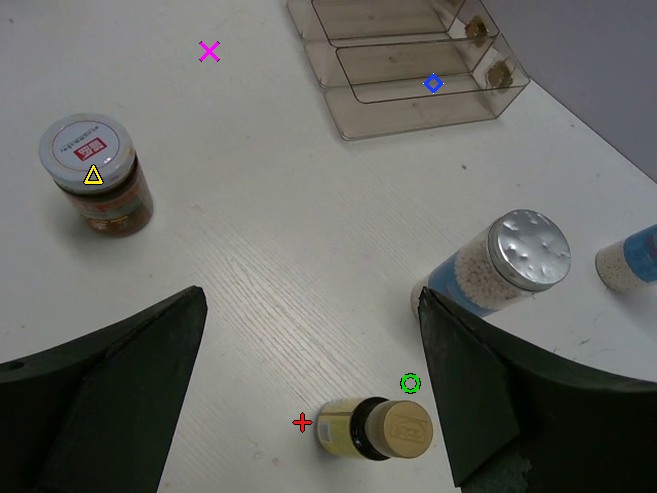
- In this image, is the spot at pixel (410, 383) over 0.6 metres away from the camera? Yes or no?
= no
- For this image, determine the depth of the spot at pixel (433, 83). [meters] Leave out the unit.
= 0.532
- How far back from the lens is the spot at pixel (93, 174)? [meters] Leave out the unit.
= 0.285
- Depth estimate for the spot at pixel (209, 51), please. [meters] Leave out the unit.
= 0.473
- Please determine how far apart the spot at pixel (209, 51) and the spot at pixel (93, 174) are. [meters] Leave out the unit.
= 0.263
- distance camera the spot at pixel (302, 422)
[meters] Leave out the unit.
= 0.337
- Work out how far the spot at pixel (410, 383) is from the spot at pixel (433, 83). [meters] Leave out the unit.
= 0.387
